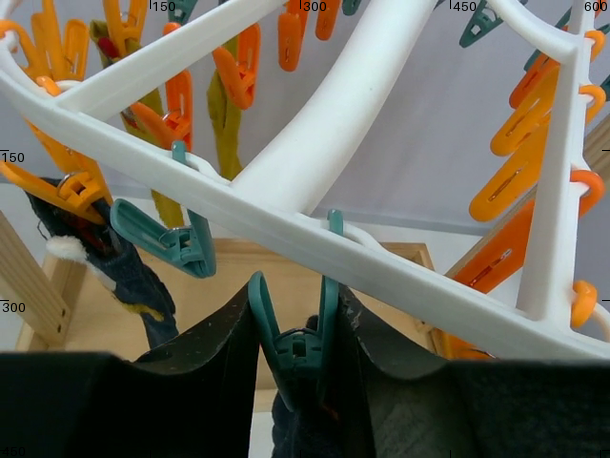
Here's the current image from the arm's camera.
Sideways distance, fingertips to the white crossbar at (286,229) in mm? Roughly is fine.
2 millimeters left.
